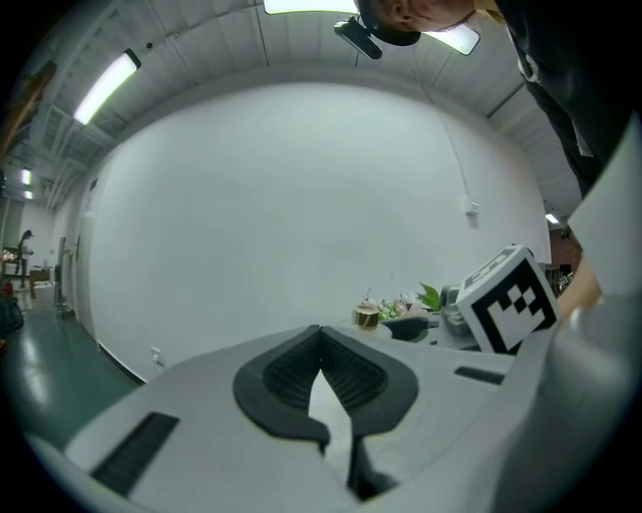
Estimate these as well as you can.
The camera's distance to the spot at (440,215) is greater than its distance to the gold cap at pixel (366,317) by 47.7 cm.
The scene depth at the spot at (355,115) is 67.1 cm.
The depth of the spot at (306,190) is 62.7 cm.
The estimated depth of the spot at (197,257) from the camera is 59.7 cm.
